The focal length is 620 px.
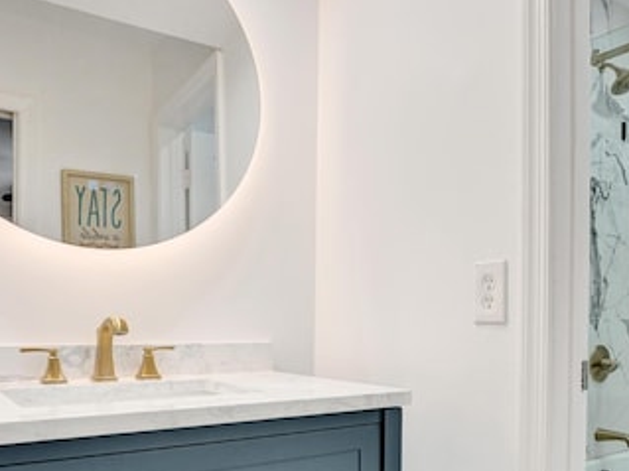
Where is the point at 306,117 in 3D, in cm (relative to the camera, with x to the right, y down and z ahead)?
(-2, -34, 187)

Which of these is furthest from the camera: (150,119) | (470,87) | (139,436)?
(150,119)

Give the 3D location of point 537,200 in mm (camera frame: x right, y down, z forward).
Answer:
(424, -64, 1188)

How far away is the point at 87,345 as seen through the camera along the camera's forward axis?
4.73 feet

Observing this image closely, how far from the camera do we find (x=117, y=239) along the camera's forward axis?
5.05 ft

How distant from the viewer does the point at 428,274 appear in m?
1.45

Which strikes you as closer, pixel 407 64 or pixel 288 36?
pixel 407 64

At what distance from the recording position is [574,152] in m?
1.21

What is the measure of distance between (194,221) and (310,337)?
0.47 meters

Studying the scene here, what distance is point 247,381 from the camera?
148 cm

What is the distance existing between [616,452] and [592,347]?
0.45m

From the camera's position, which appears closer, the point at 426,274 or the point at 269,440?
the point at 269,440

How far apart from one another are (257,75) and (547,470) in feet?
4.11

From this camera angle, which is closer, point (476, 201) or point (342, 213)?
point (476, 201)

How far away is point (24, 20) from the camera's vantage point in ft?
4.96

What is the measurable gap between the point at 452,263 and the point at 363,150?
0.45 m

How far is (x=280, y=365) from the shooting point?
1.73 m

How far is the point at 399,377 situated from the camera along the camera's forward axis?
150cm

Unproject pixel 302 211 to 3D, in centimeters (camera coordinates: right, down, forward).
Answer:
(-3, -6, 182)

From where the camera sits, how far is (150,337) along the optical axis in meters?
1.54

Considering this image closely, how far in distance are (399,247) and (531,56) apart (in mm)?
526

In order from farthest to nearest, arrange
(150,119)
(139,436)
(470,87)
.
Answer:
(150,119) > (470,87) > (139,436)

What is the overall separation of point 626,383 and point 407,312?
1557mm
